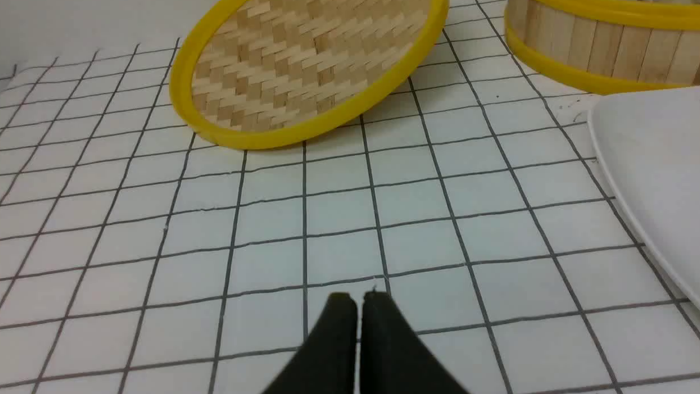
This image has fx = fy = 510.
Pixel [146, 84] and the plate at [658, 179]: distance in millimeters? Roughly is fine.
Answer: 447
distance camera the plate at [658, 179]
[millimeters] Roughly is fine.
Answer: 321
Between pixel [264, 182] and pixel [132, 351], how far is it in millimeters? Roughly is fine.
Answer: 145
